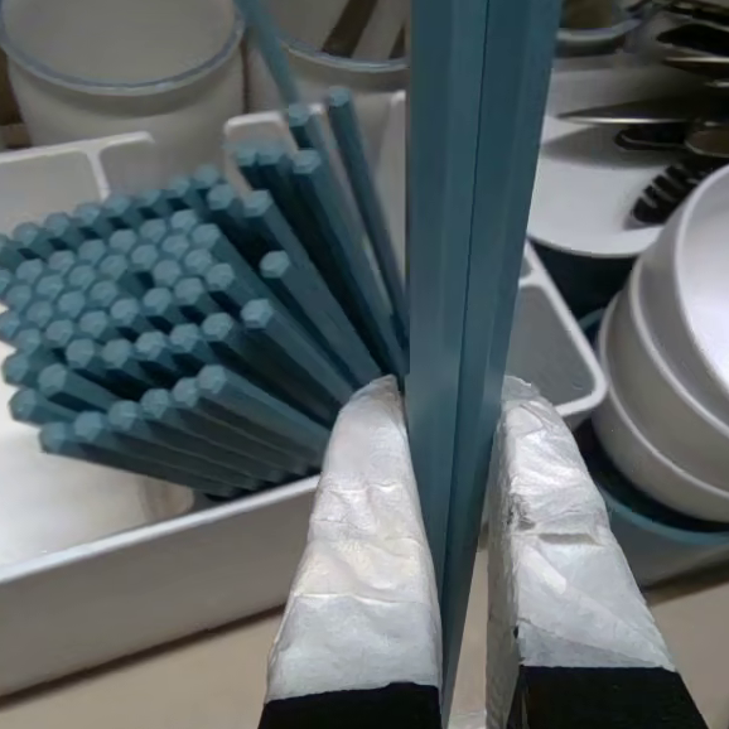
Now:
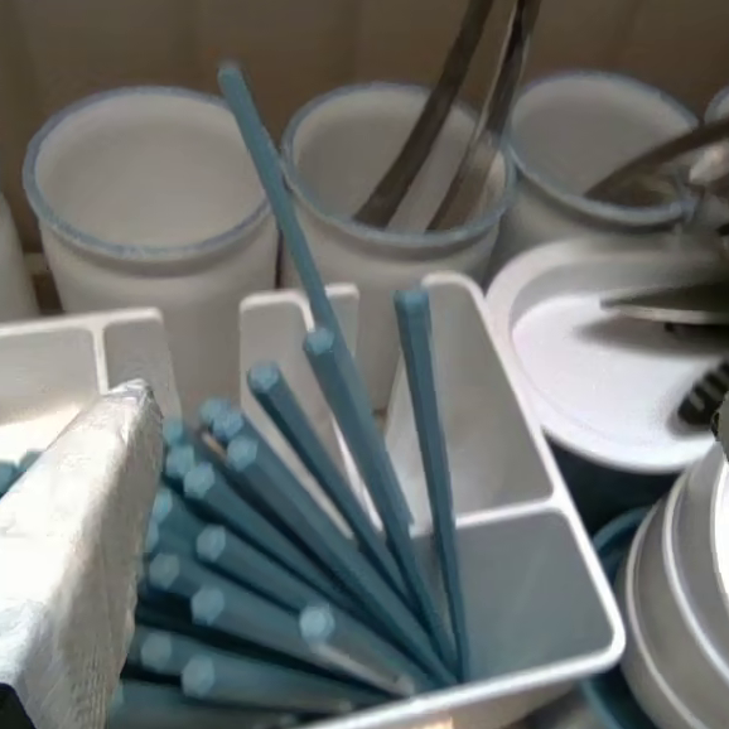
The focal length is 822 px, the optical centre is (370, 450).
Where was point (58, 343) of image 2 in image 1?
[58, 168]
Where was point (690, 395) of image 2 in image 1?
[643, 196]
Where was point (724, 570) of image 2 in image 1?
[689, 315]
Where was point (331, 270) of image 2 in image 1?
[300, 104]
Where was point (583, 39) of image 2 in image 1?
out of view
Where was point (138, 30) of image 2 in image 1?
out of view
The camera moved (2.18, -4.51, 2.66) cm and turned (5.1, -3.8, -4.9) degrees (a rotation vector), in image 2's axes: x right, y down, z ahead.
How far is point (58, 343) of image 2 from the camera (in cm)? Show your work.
In image 1: (58, 168)
Lens distortion: small
With the camera's turn undone = (58, 168) rotated by (-5.1, 3.8, 4.9) degrees = (147, 231)
Disparity in y = 231 - 343 = -112 px
Pixels from centre = 231 - 450 = -219 px
Depth = (focal length * move down - pixels from centre * move ahead) / disparity = (822 * (-4.51) - (-219) * 2.66) / (-112) = (-3707.22 - (-582.54)) / (-112) = -3124.68 / (-112) = 27.9 cm
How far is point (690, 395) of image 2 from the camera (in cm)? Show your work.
In image 1: (643, 196)
Lens distortion: small
With the camera's turn undone = (643, 196) rotated by (-5.1, 3.8, 4.9) degrees = (716, 295)
Disparity in y = 295 - 395 = -100 px
Pixels from centre = 295 - 450 = -155 px
Depth = (focal length * move down - pixels from centre * move ahead) / disparity = (822 * (-4.51) - (-155) * 2.66) / (-100) = (-3707.22 - (-412.3)) / (-100) = -3294.92 / (-100) = 32.9 cm
